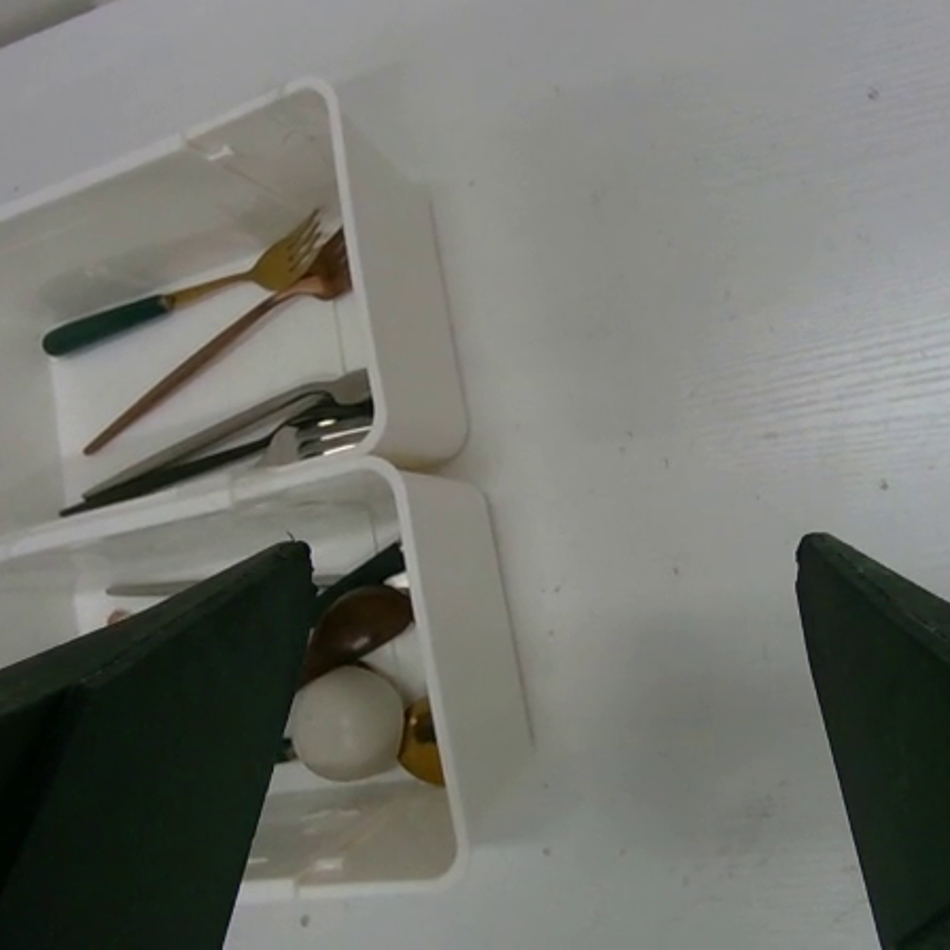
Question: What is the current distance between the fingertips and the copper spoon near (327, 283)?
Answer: The copper spoon near (327, 283) lies roughly 27.9cm from the fingertips.

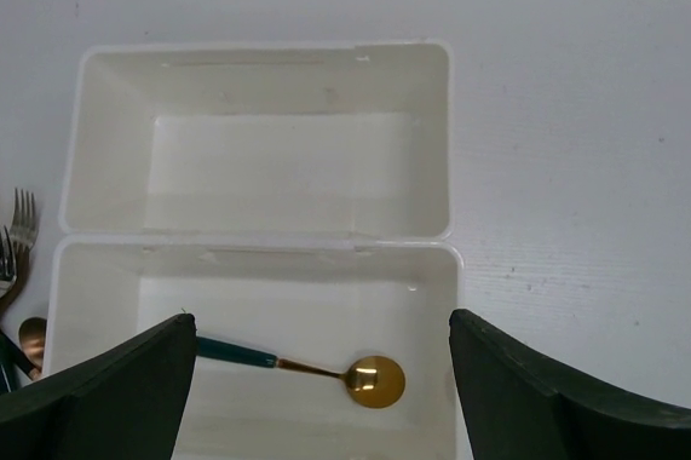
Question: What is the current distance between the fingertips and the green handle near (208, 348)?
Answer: The green handle near (208, 348) lies roughly 25.7cm from the fingertips.

